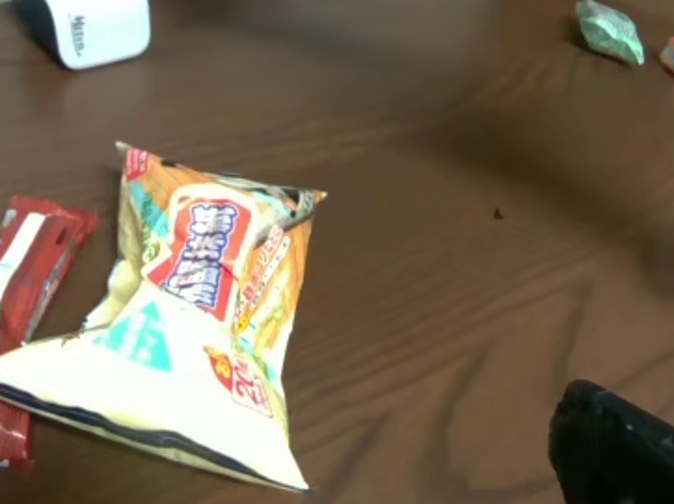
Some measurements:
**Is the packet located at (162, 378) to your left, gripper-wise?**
Yes.

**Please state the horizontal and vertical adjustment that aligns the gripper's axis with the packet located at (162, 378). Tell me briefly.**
Go 36 mm to the left and 91 mm down.

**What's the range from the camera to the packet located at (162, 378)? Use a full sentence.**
The camera's distance to the packet located at (162, 378) comes out to 231 mm.

